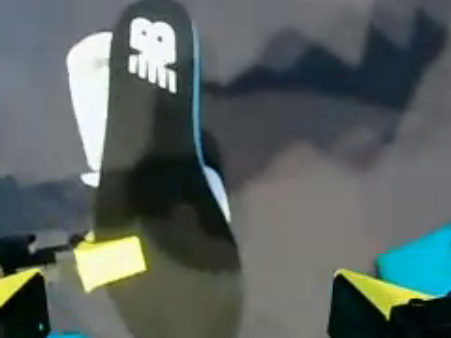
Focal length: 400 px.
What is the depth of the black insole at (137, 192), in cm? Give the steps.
True span ≈ 7.0 cm
Opposite edges: (95, 200), (206, 179)
Apparent span = √((206 − 95)² + (200 − 179)²) = 113 px
Depth = focal length × true span / apparent span = 400 × 7.0 / 113 = 24.8 cm
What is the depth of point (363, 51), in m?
0.425
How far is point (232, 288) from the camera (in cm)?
23.1
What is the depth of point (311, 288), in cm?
44.9
